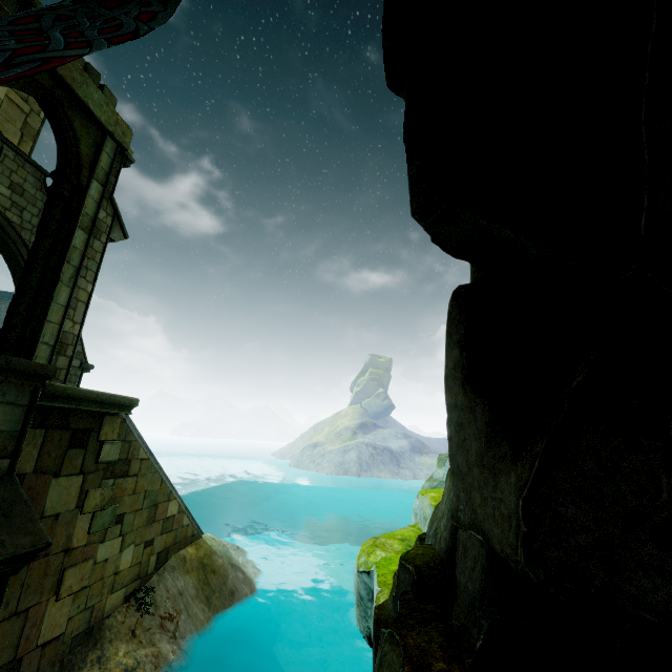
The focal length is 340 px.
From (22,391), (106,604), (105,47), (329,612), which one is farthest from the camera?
(329,612)

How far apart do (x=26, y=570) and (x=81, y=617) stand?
6.05ft

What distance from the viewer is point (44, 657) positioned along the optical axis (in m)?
5.50

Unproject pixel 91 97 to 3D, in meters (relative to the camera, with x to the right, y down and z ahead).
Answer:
(-6.19, -6.06, 8.52)

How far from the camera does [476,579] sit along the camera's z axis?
215 centimetres

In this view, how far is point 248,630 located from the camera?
8.91m

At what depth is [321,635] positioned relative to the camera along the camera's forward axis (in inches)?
358

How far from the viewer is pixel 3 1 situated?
6.68 metres

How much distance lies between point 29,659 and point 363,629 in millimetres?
5372

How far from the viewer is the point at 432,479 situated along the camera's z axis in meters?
11.3

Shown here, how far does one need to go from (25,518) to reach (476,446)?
532 cm

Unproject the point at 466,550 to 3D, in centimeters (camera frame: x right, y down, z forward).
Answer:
(98, 160, 251)

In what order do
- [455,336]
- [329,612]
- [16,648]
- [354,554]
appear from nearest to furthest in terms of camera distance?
[455,336] < [16,648] < [329,612] < [354,554]

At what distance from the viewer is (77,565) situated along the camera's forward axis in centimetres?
604

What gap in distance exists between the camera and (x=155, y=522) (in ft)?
26.8

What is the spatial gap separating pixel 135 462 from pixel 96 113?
8790mm

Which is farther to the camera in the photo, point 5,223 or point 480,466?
point 5,223

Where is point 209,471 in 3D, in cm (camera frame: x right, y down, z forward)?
(-2711, 2914, 7200)

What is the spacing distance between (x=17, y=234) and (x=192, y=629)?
12.5 m

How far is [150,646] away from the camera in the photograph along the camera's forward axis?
269 inches

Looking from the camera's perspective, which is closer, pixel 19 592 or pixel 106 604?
pixel 19 592

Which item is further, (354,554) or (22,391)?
(354,554)

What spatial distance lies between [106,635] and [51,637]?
4.06 ft
